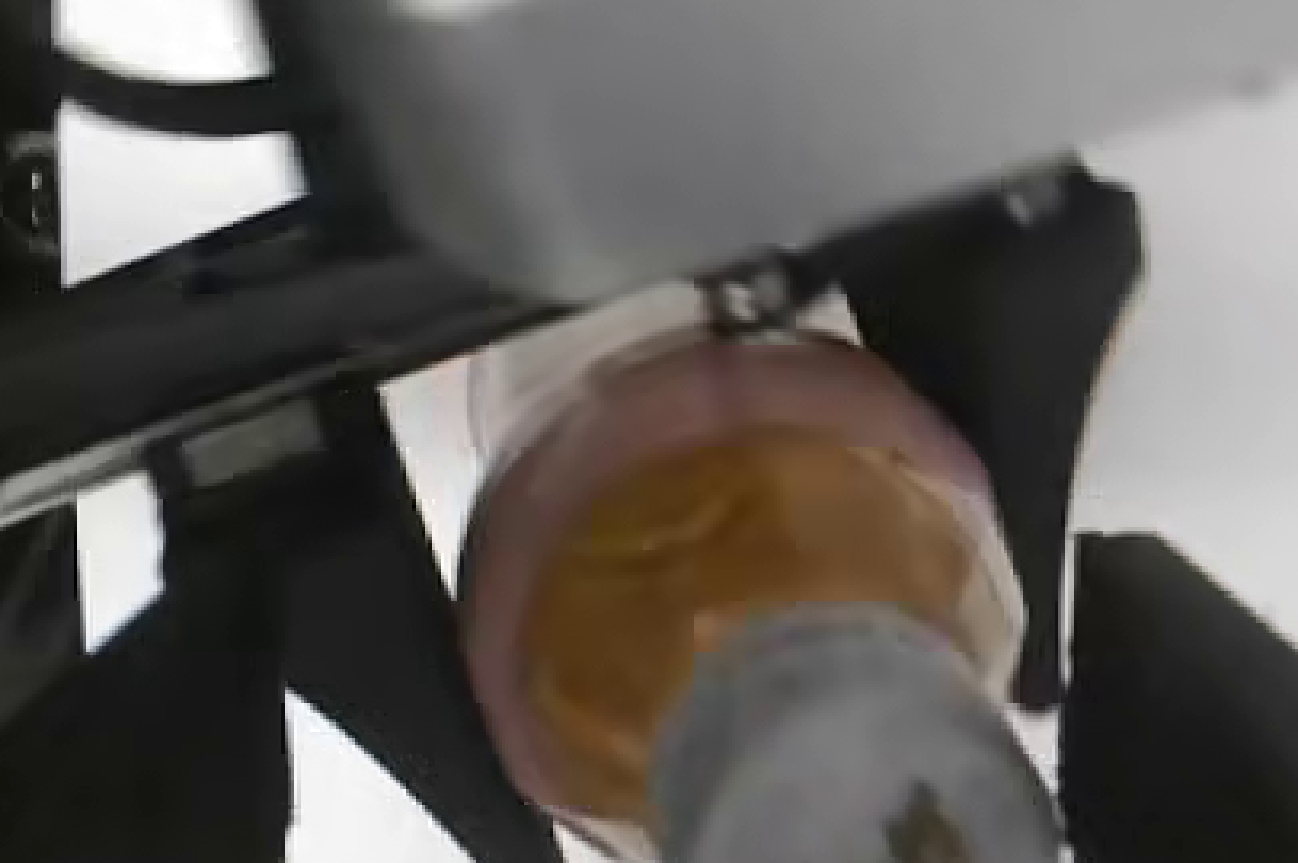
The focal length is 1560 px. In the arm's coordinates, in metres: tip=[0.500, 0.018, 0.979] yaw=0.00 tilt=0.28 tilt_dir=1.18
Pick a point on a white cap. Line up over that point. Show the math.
White cap: at (855, 861)
Spot straight below the gripper: (686, 667)
Offset right in the picture ≈ 0.009 m
Offset up in the picture ≈ -0.008 m
Picture right, in the arm's axes = (cos(yaw), sin(yaw)) = (cos(0.00), sin(0.00)) = (1.000, 0.000)
Picture up, in the arm's axes = (-sin(yaw), cos(yaw)) = (0.000, 1.000)
Move = offset right * picture right + offset up * picture up = 0.009 * (1.000, 0.000) + (-0.008) * (0.000, 1.000) = (0.009, -0.008) m
Target = tip + move = (0.500, 0.018) + (0.009, -0.008) = (0.509, 0.010) m
Distance to move = sqrt(0.009^2 + (-0.008)^2) = 0.012 m
Already lined up (within 0.02 m)? 0.012 < 0.02, so yes
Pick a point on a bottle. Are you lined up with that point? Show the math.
Bottle: at (695, 557)
Spot straight below the gripper: (686, 667)
Offset right in the picture ≈ 0.003 m
Offset up in the picture ≈ 0.002 m
Picture right, in the arm's axes = (cos(yaw), sin(yaw)) = (cos(0.00), sin(0.00)) = (1.000, 0.000)
Picture up, in the arm's axes = (-sin(yaw), cos(yaw)) = (0.000, 1.000)
Move = offset right * picture right + offset up * picture up = 0.003 * (1.000, 0.000) + 0.002 * (0.000, 1.000) = (0.003, 0.002) m
Target = tip + move = (0.500, 0.018) + (0.003, 0.002) = (0.503, 0.020) m
Distance to move = sqrt(0.003^2 + 0.002^2) = 0.004 m
Lined up (within 0.02 m)? 0.004 < 0.02, so yes
